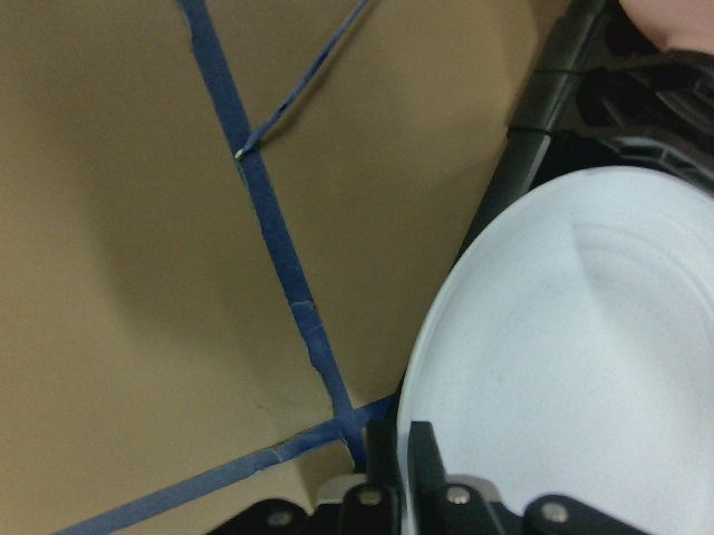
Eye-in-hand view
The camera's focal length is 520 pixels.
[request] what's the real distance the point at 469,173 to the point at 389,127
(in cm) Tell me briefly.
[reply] roughly 3.9cm
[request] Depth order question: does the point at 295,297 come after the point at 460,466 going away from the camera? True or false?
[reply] true
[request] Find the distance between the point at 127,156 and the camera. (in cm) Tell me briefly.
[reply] About 18.6cm from the camera.
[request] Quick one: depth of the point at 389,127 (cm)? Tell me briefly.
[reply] Its depth is about 20.6cm.
